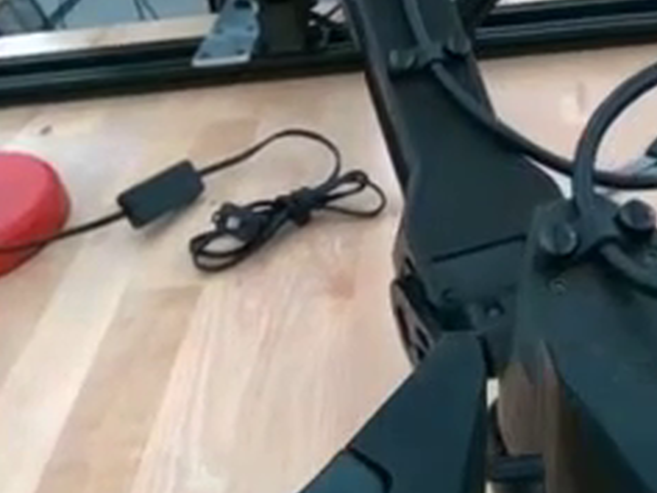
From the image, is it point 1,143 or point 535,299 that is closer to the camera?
point 535,299

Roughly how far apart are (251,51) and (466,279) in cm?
49.9

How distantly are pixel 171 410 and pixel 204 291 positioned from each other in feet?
0.321

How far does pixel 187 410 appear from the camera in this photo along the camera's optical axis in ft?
1.505

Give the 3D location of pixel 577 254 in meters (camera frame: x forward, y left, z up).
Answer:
(0.246, -0.070, -0.002)

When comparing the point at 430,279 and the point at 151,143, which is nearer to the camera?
the point at 430,279

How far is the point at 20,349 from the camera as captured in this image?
1.720 feet

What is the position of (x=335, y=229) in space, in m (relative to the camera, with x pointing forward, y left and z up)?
(0.567, -0.006, 0.011)

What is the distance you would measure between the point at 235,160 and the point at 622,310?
451mm

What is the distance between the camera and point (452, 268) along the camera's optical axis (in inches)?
12.84

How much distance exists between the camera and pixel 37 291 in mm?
569

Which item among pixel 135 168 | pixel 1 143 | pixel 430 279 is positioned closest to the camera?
pixel 430 279

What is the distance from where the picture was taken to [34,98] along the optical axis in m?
0.814

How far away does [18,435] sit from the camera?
0.467m

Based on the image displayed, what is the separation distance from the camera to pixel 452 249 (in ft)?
1.082

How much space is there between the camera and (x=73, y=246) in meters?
0.605

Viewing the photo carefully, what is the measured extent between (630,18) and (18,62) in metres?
0.552

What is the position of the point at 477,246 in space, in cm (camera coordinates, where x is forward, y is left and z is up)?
(33.0, -5.5, 0.0)

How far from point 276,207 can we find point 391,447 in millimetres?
503

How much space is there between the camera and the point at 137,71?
803 millimetres

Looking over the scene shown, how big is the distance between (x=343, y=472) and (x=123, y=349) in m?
0.451

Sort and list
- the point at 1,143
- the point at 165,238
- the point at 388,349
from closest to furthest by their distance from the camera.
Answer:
the point at 388,349
the point at 165,238
the point at 1,143

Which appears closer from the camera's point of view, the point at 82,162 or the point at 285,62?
the point at 82,162
